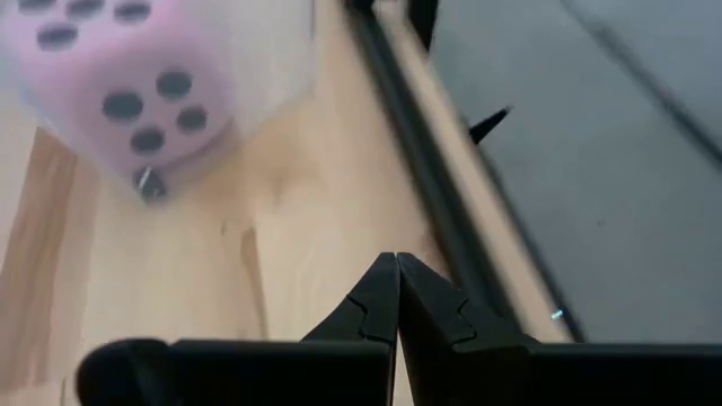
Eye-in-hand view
distance camera to the surface at (396, 219) (centimetres) = 20.9
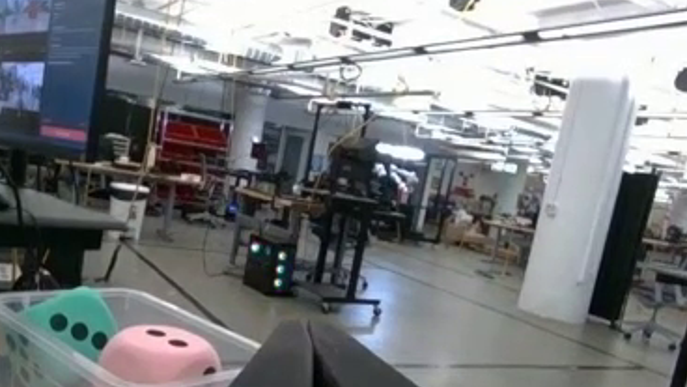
distance camera to the surface at (290, 343) (centimetres) = 9.1
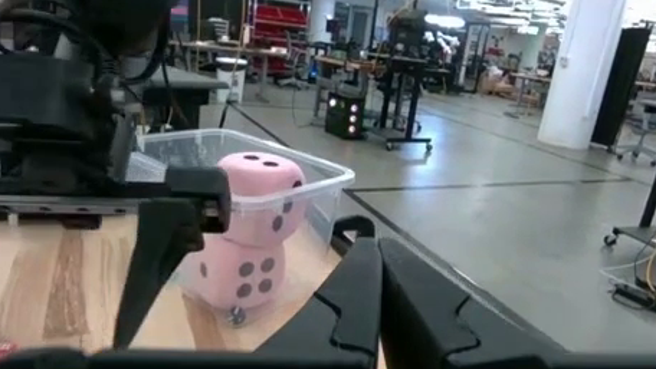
distance camera to the surface at (429, 138) (centimetres) = 511.3
